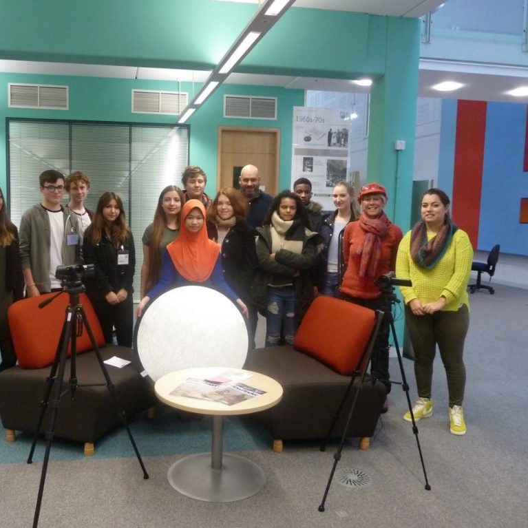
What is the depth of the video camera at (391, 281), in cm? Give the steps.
Edges: (375, 284), (410, 280)
Real span ~ 17.4 cm
Span in the image = sqrt((410 - 375)**2 + (284 - 280)**2) = 35 px
Focal length ~ 510 px
Distance from the camera = focal length * real span / span in the image = 510 * 17.4 / 35 = 253.5 cm
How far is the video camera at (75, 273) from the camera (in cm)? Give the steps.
Edges: (55, 274), (94, 272)
Real span ~ 17.9 cm
Span in the image = sqrt((94 - 55)**2 + (274 - 272)**2) = 39 px
Distance from the camera = focal length * real span / span in the image = 510 * 17.9 / 39 = 234.1 cm
